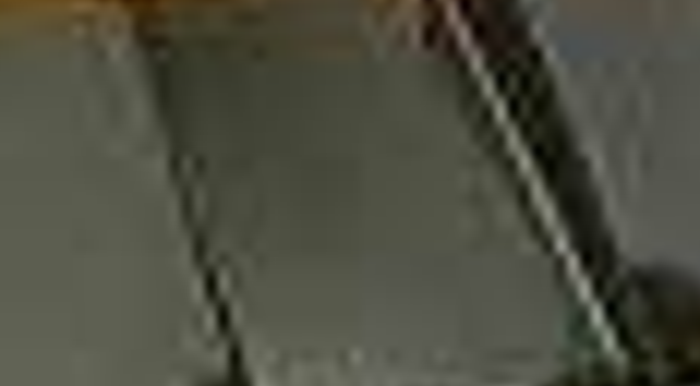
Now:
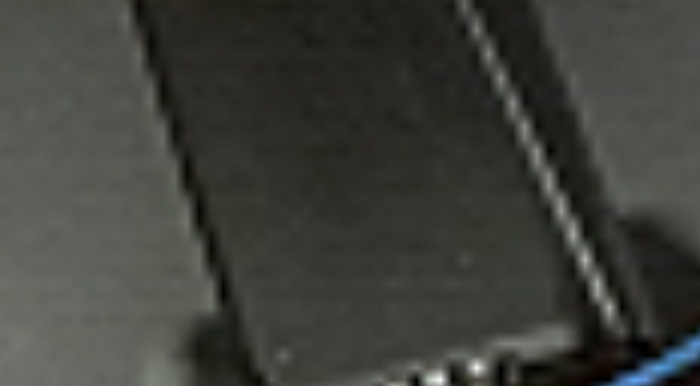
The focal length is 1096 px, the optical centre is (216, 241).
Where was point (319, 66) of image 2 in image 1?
[328, 116]
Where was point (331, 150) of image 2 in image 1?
[340, 201]
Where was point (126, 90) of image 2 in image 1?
[136, 144]
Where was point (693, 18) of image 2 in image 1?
out of view
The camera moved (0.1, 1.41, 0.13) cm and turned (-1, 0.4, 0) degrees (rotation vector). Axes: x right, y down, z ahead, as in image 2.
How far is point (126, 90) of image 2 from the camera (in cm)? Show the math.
Match in image 1: (136, 144)
Lens distortion: small
Corrected for the turn = (136, 144) rotated by (1, -0.4, 0) degrees = (128, 125)
Parallax in y = 125 − 90 = 35 px
Pixels from centre = 125 − 241 = -116 px
Depth = (focal length × move down − pixels from centre × move ahead) ÷ parallax = (1096 × 1.41 − (-116) × 0.13) ÷ 35 = (1545.36 − (-15.08)) ÷ 35 = 1560.44 ÷ 35 = 44.6 cm
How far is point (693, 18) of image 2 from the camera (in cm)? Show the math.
Match in image 1: out of view, so can't triangulate
Estimated depth ≈ 53.7 cm
